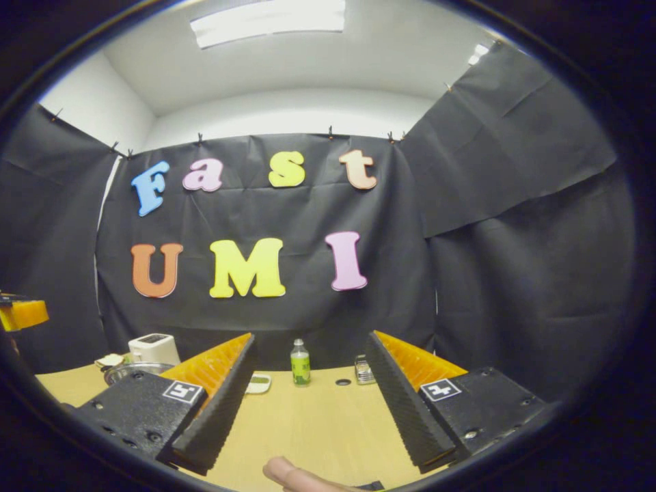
How much distance separates the camera from the wooden table at 313,417, in cm? Roughly is fine. Write numbers in words.
Forty-one centimetres.
How much distance separates the camera from point 287,100, in cm? Roughly is fine. Write numbers in words.
One hundred seventy centimetres.
How much distance separates the camera from point 424,305, in cm? Roughly is fine. Write numbers in words.
Ninety-nine centimetres.
How much distance separates the camera from point 294,122, in cm? Roughly is fine. Write numbers in words.
One hundred sixty centimetres.
